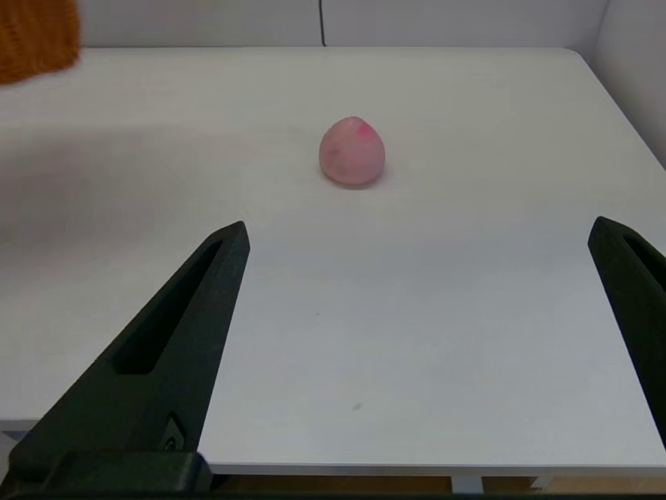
How much distance separates the camera from the surface at column 112, row 151? The surface at column 112, row 151 appears at a camera distance of 48.0cm.
Give me the range from the camera to the surface at column 580, row 411. The surface at column 580, row 411 appears at a camera distance of 24.1cm.
The surface at column 155, row 97 and the surface at column 350, row 239: which of them is farther from the lens? Looking at the surface at column 155, row 97 and the surface at column 350, row 239, the one further back is the surface at column 155, row 97.
